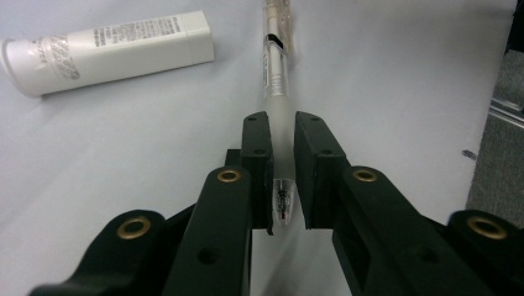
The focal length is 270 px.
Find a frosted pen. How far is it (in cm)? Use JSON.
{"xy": [277, 104], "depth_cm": 10.7}
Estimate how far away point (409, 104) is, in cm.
13.4
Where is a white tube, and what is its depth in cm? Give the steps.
Location: (51, 64)
Endpoints: (103, 28), (110, 80)
Apparent span = √((110 − 103)² + (80 − 28)²) = 52 px
True span ≈ 2.4 cm
Distance from the camera = focal length × true span / apparent span = 270 × 2.4 / 52 = 12.5 cm
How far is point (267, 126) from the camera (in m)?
0.10
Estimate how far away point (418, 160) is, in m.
0.12
